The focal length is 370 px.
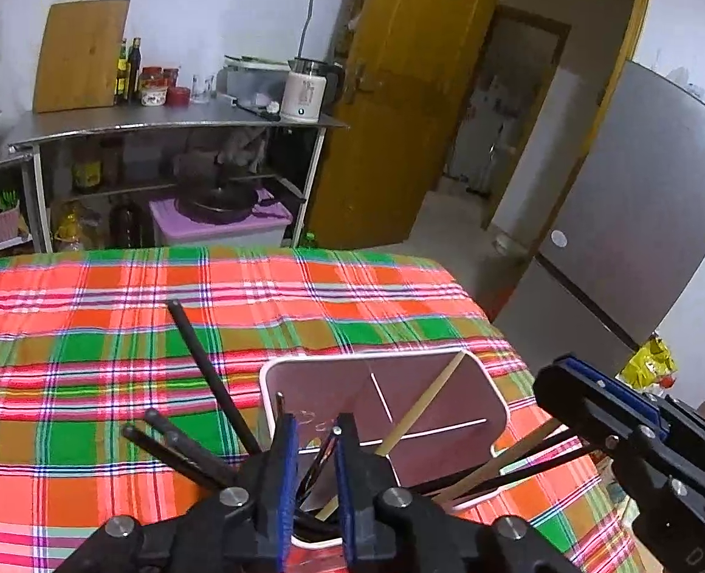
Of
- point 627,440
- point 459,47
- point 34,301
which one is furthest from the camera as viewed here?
point 459,47

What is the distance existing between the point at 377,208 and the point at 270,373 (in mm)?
1848

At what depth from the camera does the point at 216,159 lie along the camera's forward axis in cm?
143.1

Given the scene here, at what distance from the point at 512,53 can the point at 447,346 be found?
358.0 centimetres

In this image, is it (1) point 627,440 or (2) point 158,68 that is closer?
(1) point 627,440

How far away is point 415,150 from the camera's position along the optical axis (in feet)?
6.131

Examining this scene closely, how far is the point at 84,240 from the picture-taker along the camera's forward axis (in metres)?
1.186

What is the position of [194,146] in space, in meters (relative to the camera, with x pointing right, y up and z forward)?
(-0.630, 0.590, 1.361)

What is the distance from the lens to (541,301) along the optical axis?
3.804ft

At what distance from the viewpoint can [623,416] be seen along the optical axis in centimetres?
9.9

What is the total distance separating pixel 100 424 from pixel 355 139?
1547 millimetres

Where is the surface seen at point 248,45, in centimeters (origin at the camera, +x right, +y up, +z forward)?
(-41.3, 105.3, 131.9)

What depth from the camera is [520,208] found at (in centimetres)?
281.9

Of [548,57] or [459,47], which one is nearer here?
[459,47]

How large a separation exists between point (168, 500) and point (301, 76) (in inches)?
50.99

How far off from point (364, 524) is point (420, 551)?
1.5 centimetres

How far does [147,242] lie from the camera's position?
55.54 inches

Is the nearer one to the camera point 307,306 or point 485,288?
point 307,306

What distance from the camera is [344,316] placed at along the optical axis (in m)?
0.458

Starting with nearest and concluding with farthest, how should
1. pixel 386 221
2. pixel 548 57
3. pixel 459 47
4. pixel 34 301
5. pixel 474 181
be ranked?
pixel 34 301 → pixel 459 47 → pixel 386 221 → pixel 548 57 → pixel 474 181

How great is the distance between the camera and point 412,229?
2545 millimetres

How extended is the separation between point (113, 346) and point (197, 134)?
1301 millimetres

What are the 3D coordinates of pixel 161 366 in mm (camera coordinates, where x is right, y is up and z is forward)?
(-175, -71, 306)
